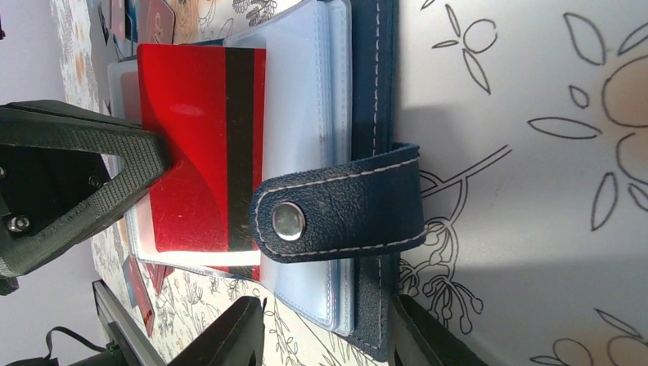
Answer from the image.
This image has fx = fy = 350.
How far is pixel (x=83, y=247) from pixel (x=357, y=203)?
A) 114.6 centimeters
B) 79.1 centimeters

B)

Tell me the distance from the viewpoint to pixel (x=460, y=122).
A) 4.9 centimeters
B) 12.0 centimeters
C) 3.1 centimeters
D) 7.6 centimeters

D)

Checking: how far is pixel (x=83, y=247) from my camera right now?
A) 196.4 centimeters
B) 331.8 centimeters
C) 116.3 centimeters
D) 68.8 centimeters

D)

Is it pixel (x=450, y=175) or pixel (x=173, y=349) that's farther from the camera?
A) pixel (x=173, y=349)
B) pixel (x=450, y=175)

A)

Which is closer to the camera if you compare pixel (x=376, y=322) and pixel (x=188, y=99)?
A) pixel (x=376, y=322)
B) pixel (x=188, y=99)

A)

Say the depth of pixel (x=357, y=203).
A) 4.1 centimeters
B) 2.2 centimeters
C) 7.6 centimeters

C)

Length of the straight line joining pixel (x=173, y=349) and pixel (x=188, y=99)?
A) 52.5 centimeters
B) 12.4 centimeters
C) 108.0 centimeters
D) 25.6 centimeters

D)

